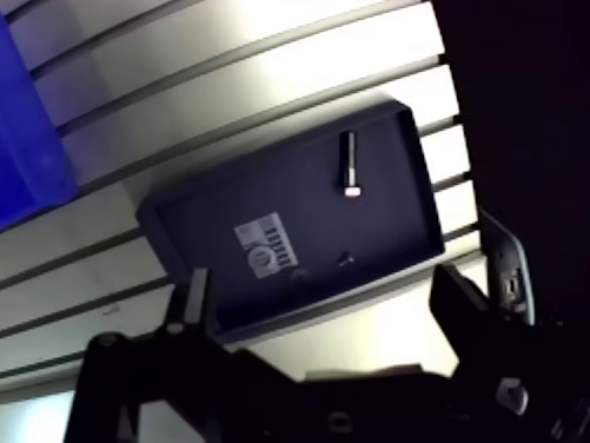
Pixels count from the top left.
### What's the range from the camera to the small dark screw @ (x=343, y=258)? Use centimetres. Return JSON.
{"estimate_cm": 36.9}

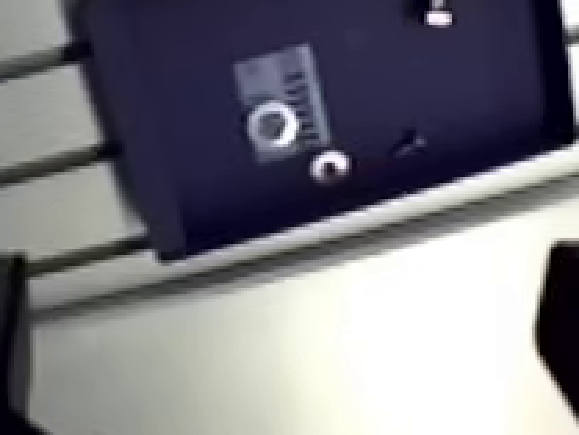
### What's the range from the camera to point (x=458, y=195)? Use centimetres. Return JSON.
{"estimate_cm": 53.4}

